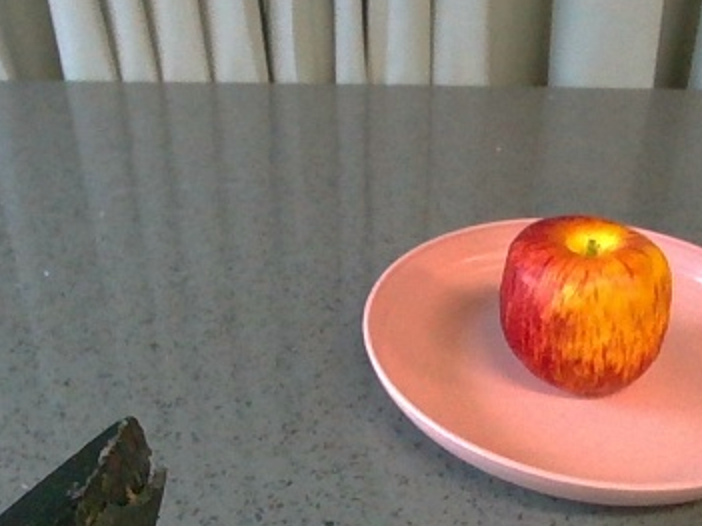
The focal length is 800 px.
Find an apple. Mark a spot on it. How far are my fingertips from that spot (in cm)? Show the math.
Where the fingertips would meet: pixel (465, 429), depth ≈ 10.2 cm
Apple: pixel (585, 295), depth ≈ 30.5 cm
Ahead = object depth - fingertip depth = 30.5 - 10.2 = 20.3 cm
Right of the fingertips ≈ 6.4 cm
Down from the fingertips ≈ -0.9 cm
Straight-line distance = √(ahead² + right² + down²) = √(20.3² + 6.4² + (-0.9)²) = 21.3 cm
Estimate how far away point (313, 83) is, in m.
0.745
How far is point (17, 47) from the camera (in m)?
0.750
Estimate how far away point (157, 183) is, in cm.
54.9
